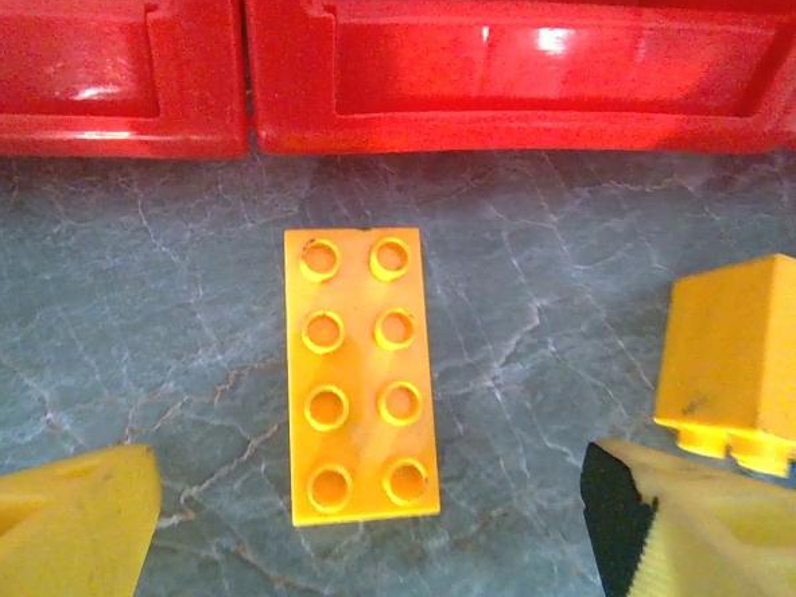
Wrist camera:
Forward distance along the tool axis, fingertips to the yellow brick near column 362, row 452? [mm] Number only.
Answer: 16
